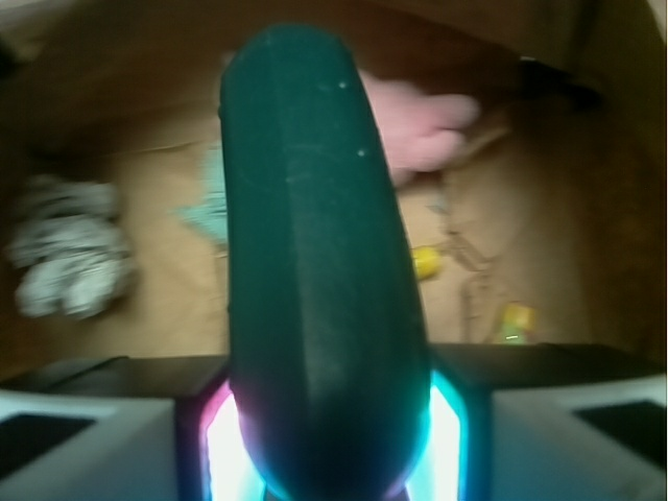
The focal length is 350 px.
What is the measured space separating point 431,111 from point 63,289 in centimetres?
18.7

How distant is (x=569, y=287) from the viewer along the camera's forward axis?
153 mm

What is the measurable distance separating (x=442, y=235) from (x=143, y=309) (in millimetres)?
150

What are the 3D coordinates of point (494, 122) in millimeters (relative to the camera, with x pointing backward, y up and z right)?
(-158, 63, 84)

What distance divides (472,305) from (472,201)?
4.8 centimetres

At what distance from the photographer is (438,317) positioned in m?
0.156

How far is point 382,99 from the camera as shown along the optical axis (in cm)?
15.4

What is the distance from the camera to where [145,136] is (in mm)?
182

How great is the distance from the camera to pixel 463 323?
0.154 m

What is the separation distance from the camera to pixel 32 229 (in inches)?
6.25

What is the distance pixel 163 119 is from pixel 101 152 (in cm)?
4.0

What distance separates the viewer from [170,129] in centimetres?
18.1

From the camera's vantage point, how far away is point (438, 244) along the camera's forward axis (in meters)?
0.160

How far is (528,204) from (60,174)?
9.56 inches

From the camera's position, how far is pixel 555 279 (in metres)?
0.154

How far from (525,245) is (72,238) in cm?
21.4

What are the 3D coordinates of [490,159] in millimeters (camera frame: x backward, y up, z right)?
(-162, 46, 83)

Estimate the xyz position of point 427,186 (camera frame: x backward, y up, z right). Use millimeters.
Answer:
(-163, 33, 53)
